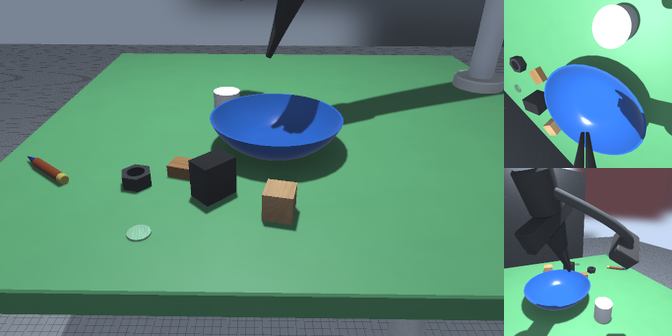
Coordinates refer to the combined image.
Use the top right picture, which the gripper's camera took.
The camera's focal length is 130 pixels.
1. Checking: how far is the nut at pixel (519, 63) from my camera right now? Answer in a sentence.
Its depth is about 27.5 cm.
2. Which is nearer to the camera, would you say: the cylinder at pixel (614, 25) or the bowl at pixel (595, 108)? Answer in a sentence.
The nearer one is the cylinder.
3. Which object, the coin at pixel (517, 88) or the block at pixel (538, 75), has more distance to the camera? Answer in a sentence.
That would be the coin.
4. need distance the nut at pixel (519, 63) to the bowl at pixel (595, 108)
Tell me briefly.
Around 18.8 cm, point to point.
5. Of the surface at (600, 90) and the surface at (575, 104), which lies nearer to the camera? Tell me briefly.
the surface at (600, 90)
